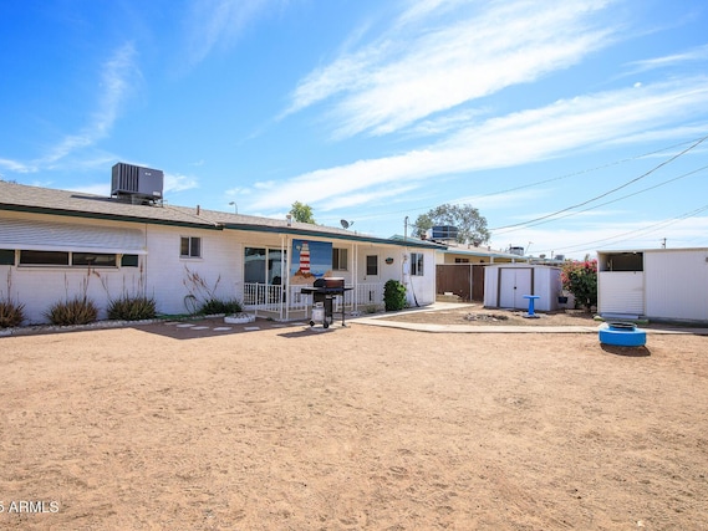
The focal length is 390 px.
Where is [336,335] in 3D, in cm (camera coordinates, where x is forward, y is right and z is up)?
(974, -42, -174)

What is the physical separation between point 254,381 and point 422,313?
978cm

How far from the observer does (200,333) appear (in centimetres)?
951

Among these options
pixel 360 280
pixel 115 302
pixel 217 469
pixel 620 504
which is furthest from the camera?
pixel 360 280

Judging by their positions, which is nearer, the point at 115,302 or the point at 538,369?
the point at 538,369

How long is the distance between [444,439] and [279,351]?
4542 millimetres

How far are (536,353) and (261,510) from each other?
6.63 metres

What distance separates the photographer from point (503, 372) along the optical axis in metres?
6.24

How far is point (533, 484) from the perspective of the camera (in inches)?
116

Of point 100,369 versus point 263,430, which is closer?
point 263,430

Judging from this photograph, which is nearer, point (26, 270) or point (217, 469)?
point (217, 469)

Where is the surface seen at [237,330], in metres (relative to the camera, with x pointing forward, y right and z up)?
(10.17, -3.00, -1.67)

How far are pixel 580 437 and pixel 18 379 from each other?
705cm

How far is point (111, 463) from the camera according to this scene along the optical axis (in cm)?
326

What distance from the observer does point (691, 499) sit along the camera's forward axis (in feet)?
8.95

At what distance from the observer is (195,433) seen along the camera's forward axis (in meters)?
3.87

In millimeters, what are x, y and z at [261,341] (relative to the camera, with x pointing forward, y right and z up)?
(8636, -2007, -1670)

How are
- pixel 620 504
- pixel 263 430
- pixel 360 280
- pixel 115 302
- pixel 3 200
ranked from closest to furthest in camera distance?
pixel 620 504 → pixel 263 430 → pixel 3 200 → pixel 115 302 → pixel 360 280

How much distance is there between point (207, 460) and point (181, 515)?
0.75 meters

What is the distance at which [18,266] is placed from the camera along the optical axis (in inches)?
394

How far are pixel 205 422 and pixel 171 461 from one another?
862 mm

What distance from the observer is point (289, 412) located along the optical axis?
4460 millimetres

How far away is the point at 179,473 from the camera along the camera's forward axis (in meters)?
3.12
